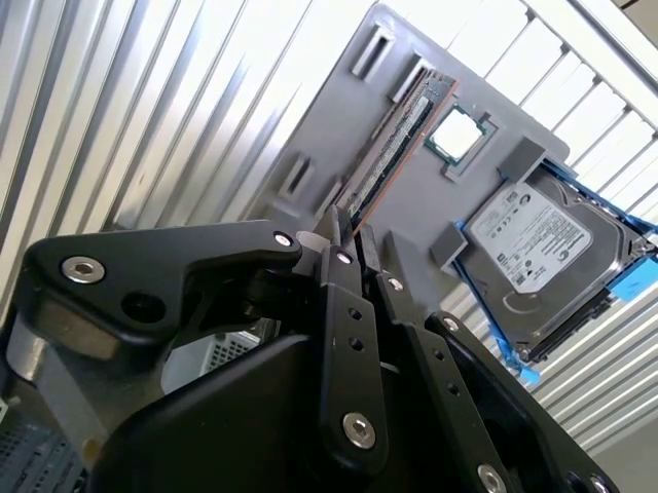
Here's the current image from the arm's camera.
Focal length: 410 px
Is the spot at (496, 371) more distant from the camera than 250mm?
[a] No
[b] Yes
a

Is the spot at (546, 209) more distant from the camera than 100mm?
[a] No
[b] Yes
b

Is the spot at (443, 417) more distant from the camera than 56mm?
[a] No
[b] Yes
b

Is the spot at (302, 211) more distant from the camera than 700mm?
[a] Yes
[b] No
b

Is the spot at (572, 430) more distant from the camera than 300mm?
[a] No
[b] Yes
b

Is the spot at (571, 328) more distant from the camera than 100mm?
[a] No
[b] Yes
b

